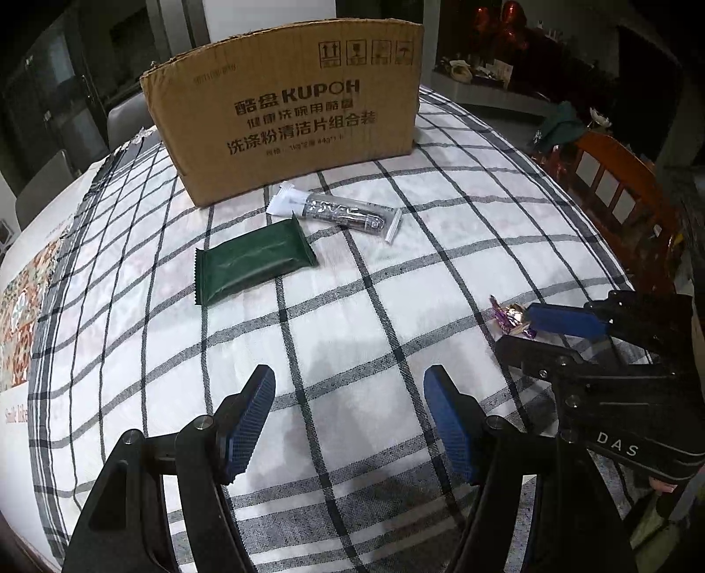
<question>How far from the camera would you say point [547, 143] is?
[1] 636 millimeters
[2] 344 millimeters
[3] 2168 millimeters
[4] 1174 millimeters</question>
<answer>[2] 344 millimeters</answer>
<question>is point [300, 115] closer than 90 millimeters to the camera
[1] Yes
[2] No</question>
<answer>[2] No</answer>
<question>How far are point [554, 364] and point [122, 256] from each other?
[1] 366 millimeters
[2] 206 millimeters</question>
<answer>[1] 366 millimeters</answer>
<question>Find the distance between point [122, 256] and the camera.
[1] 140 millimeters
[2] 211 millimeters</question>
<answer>[2] 211 millimeters</answer>
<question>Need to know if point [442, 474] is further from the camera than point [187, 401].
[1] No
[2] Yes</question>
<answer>[1] No</answer>
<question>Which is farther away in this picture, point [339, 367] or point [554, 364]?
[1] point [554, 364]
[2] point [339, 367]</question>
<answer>[2] point [339, 367]</answer>
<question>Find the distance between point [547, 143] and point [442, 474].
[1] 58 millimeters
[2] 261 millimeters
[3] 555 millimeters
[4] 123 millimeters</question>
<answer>[3] 555 millimeters</answer>
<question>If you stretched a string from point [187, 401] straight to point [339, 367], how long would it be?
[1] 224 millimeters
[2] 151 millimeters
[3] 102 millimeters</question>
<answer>[3] 102 millimeters</answer>
